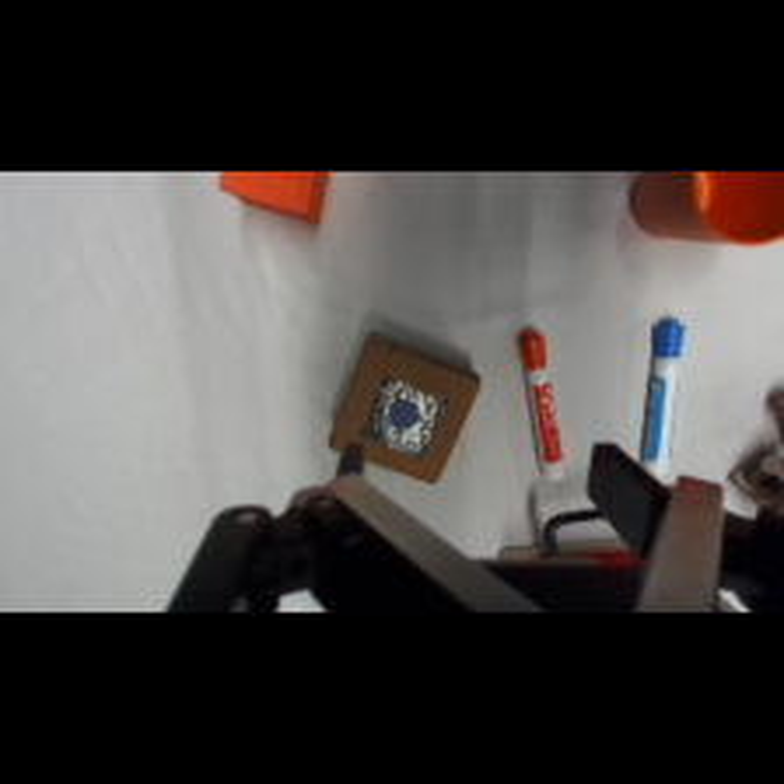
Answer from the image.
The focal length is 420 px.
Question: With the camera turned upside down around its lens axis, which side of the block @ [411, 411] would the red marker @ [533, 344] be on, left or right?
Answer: left

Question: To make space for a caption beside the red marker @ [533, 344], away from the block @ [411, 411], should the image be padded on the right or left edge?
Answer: right

